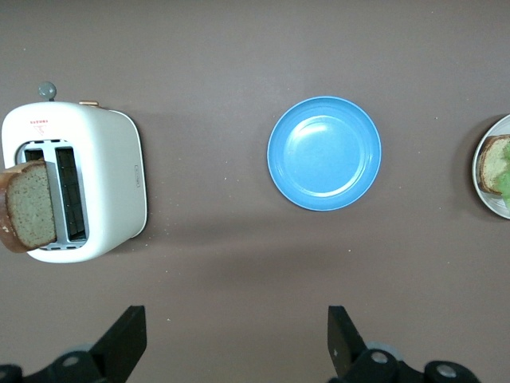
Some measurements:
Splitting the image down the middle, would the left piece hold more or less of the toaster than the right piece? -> more
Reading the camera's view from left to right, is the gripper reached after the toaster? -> yes
